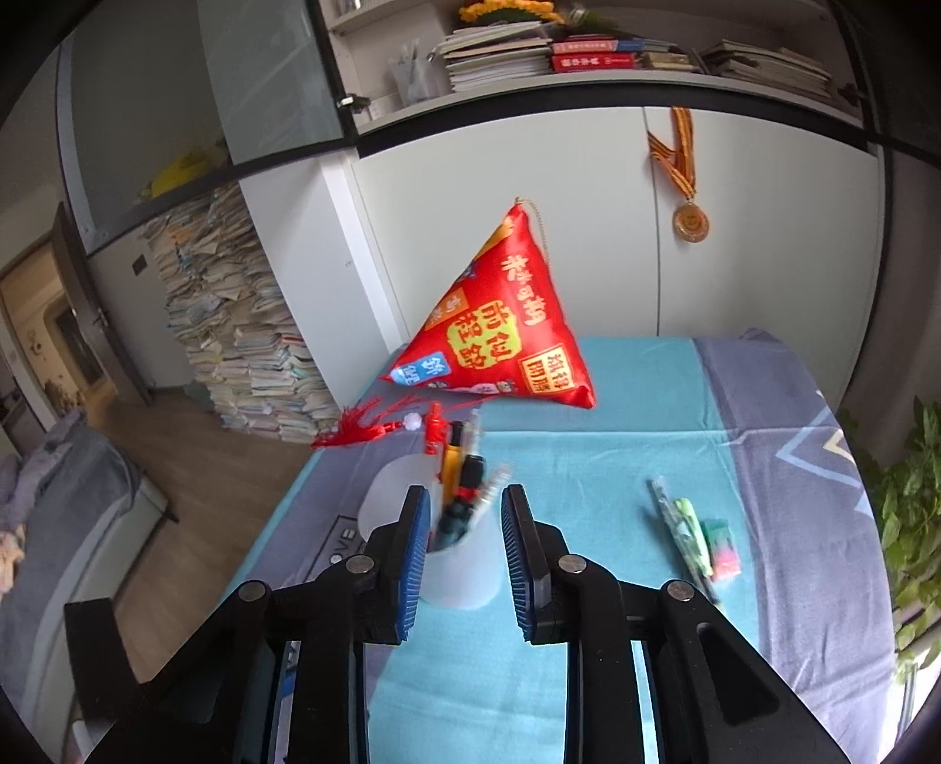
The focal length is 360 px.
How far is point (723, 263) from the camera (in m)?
0.48
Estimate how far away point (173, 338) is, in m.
1.77
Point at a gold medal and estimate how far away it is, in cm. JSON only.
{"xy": [691, 224], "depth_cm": 44.9}
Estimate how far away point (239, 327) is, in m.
1.00
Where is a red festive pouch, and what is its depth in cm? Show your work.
Position in the image: (494, 335)
Edges: (449, 289), (595, 401)
Size in pixels = √((595 - 449)² + (401 - 289)²) = 184 px
Actual size ≈ 17.9 cm
Distance = focal length × actual size / size in pixels = 360 × 17.9 / 184 = 35.0 cm
